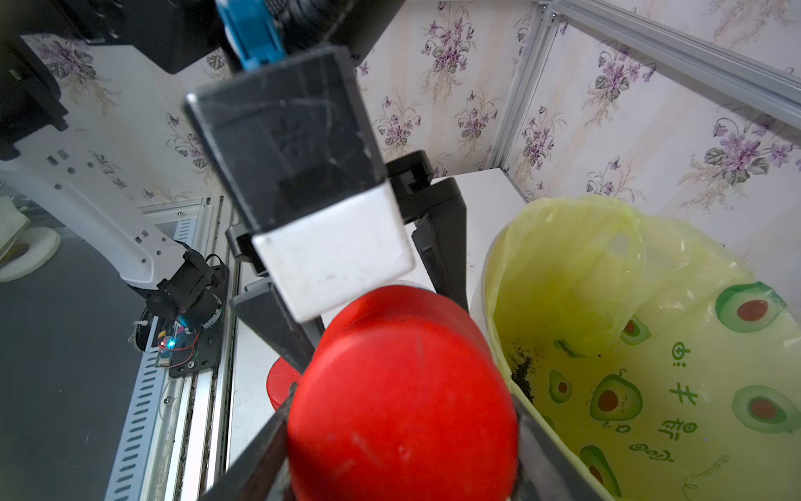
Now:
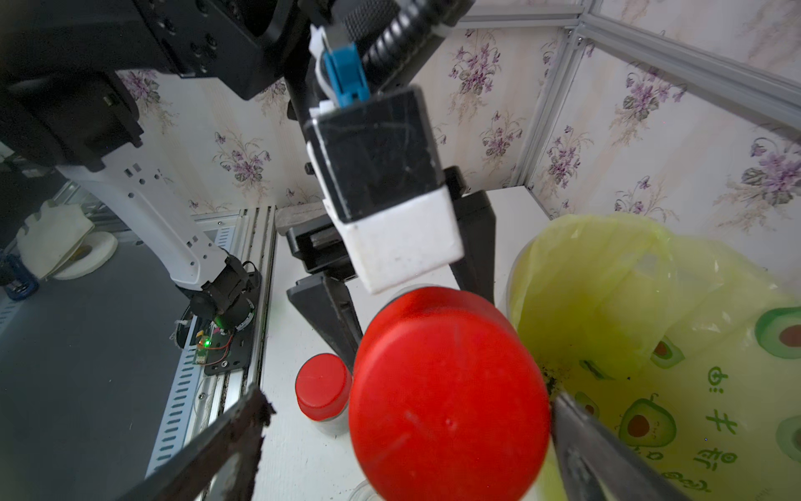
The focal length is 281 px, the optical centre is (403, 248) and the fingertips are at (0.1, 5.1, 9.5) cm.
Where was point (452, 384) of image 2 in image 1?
[406, 403]
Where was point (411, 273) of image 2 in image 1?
[349, 293]
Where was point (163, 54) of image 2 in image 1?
[60, 14]
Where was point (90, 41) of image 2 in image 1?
out of view
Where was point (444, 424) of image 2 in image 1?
[397, 451]
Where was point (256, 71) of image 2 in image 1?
[179, 37]
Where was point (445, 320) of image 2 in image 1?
[402, 333]
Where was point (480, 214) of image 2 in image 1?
[449, 205]
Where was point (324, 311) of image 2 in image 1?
[275, 321]
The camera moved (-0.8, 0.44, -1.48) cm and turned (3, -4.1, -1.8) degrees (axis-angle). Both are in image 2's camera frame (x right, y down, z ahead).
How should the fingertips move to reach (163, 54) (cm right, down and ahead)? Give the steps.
In image 1: (60, 14)
Lens distortion: small
Corrected for the turn = (60, 14) rotated by (-3, 4.1, 1.8) degrees = (124, 45)
Parallax in x = 124 - 163 = -39 px
Pixels from centre = 124 - 403 = -279 px
Depth = (focal length × move right - pixels from centre × move ahead) / parallax = (281 × (-0.8) - (-279) × (-1.48)) / (-39) = (-224.8 - 412.92) / (-39) = -637.72 / (-39) = 16.4 cm
Right of the camera ≈ -14.1 cm
Down from the camera ≈ -10.6 cm
Offset = (right, down, depth) - fingertips = (-14.1, -10.6, 16.4) - (0.1, 5.1, 9.5) = (-14.2, -15.7, 6.9) cm
Between the fingers? no
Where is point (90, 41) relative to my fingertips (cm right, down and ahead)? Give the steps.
In image 1: out of view, so can't triangulate
Estimated depth ≈ 16.4 cm
Right of the camera ≈ -18.3 cm
Down from the camera ≈ -11.3 cm
Offset = (right, down, depth) - fingertips = (-18.3, -11.3, 16.4) - (0.1, 5.1, 9.5) = (-18.4, -16.4, 6.9) cm
Between the fingers? no
